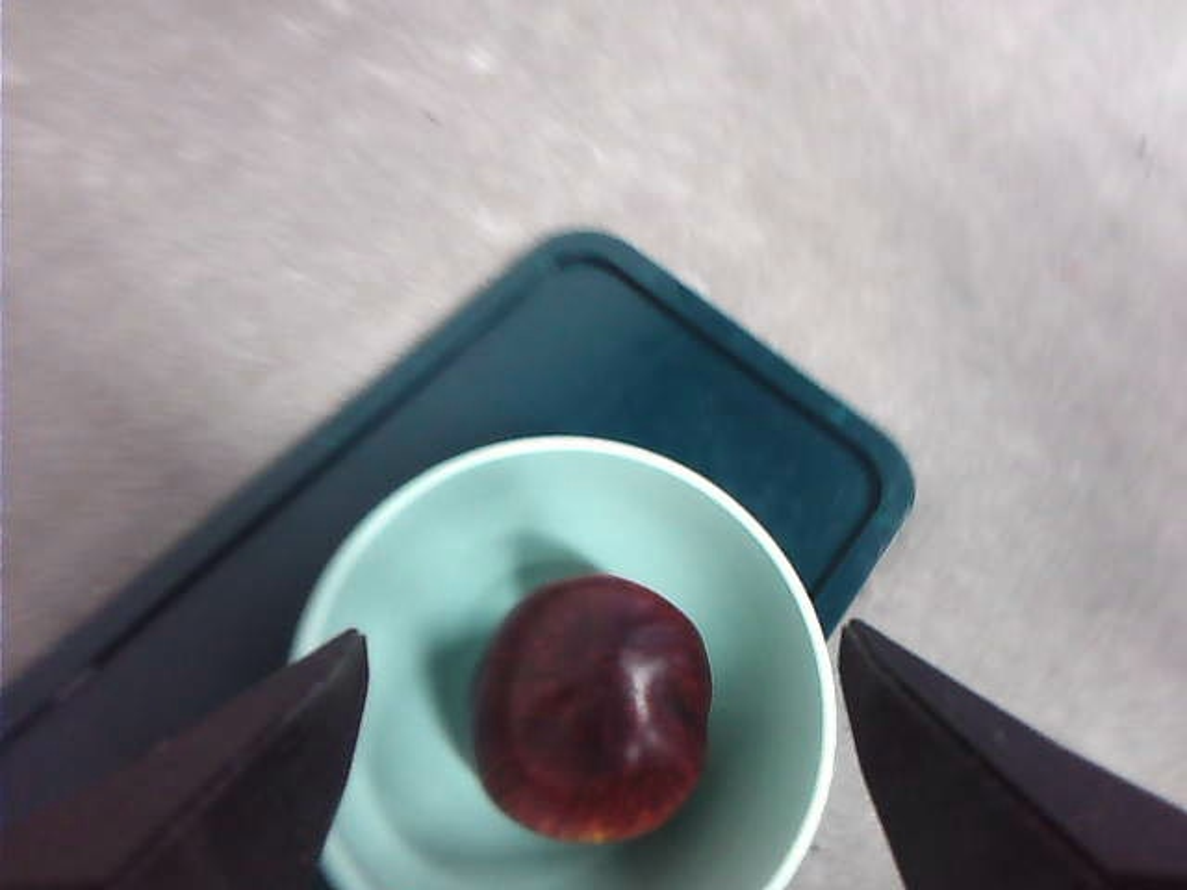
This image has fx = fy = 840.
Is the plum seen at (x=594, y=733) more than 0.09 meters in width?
No
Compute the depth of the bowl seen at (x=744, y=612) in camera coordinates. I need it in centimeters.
22.3 centimeters
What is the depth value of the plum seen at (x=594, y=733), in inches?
7.4 inches
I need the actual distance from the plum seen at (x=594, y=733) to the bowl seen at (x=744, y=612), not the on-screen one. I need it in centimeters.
5.6 centimeters
